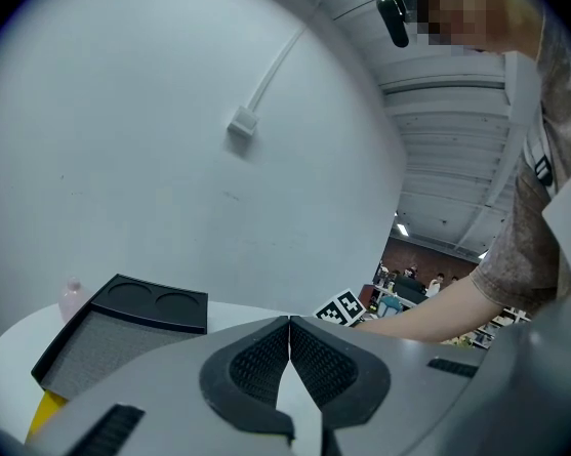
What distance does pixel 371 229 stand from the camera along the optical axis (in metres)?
1.39

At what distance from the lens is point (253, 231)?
64.1 centimetres

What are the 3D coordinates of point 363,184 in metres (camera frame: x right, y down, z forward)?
(0.608, -0.346, 1.121)

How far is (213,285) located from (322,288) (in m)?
0.78

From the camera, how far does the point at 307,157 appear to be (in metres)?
0.73

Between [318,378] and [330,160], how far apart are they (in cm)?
94.4

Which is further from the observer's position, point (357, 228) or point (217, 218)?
point (357, 228)

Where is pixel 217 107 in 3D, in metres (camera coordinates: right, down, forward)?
(-0.236, -0.431, 0.448)

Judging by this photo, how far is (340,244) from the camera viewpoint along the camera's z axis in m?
1.08

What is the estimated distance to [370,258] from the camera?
5.082 feet

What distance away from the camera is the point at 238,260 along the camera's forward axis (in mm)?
621

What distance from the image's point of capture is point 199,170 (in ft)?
1.54

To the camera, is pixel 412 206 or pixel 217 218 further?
pixel 412 206

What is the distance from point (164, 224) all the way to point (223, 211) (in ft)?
0.69

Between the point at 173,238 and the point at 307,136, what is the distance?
727mm

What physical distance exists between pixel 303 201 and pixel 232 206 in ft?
1.21

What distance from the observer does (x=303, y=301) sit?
3.158 ft

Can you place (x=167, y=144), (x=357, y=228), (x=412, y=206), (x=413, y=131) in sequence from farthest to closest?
1. (x=412, y=206)
2. (x=413, y=131)
3. (x=357, y=228)
4. (x=167, y=144)

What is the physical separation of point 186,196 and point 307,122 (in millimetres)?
643

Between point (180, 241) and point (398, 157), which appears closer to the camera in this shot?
point (180, 241)

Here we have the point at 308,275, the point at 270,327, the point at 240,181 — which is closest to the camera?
the point at 270,327

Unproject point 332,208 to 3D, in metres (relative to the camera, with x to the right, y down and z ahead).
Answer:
(0.293, -0.124, 0.936)

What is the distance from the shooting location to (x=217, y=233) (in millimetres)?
549
